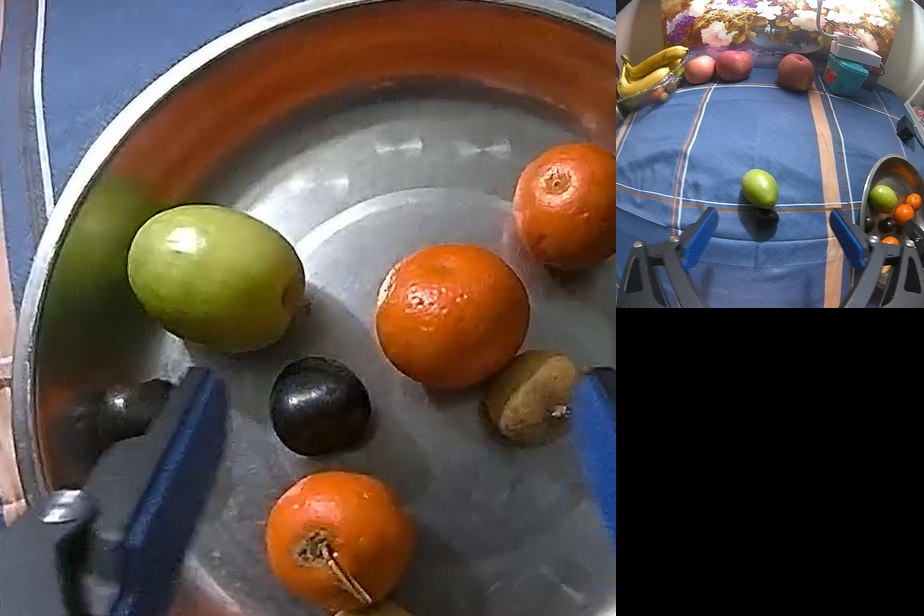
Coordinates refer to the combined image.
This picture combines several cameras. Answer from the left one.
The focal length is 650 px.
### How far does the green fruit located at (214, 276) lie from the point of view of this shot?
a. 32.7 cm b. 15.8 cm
b

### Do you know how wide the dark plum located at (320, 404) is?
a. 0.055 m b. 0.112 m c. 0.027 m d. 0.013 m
c

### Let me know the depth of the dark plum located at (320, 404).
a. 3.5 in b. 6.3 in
b

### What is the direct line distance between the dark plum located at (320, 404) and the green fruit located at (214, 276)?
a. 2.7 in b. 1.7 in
b

